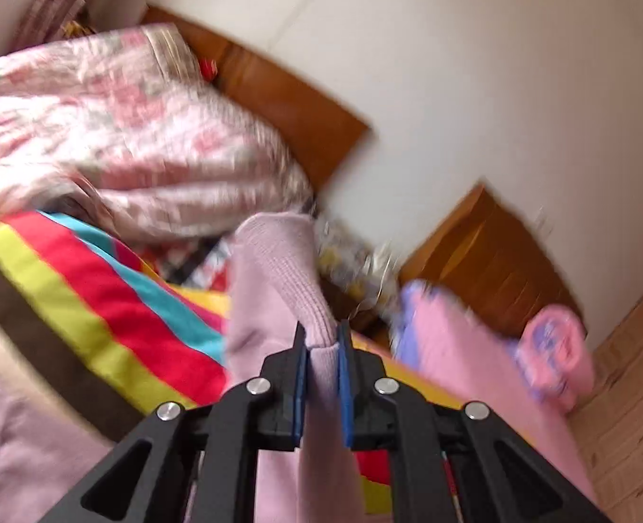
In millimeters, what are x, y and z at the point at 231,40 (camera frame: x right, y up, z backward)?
(-447, 1086, -1091)

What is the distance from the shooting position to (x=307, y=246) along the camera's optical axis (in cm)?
15.0

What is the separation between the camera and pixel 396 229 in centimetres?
151.7

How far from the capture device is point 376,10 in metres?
1.007

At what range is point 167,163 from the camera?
640 mm

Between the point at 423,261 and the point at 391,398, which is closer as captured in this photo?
the point at 391,398

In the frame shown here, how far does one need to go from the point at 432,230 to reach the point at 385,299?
0.537m

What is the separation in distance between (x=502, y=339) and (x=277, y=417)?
187.5cm

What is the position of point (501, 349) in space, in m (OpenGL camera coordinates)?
(0.997, -0.494, -1.359)

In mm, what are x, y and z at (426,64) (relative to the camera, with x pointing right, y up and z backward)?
(503, 949, -1117)

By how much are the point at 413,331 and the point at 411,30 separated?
141.0 cm

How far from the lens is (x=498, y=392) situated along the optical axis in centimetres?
93.5

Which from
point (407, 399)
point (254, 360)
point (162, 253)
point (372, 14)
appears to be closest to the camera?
point (407, 399)

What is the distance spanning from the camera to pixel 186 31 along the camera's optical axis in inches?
40.97

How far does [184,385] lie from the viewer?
225 millimetres

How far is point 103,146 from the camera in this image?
586 mm

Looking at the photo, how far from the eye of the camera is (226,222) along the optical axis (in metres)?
0.792

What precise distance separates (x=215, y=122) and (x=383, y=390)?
115.6 centimetres

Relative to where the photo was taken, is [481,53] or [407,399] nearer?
[407,399]

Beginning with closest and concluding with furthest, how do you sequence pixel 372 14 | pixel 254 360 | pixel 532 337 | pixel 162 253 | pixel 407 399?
pixel 407 399 < pixel 254 360 < pixel 162 253 < pixel 372 14 < pixel 532 337

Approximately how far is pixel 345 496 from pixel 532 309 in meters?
1.909

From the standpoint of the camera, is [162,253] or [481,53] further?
[481,53]

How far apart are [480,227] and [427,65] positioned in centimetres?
85.5
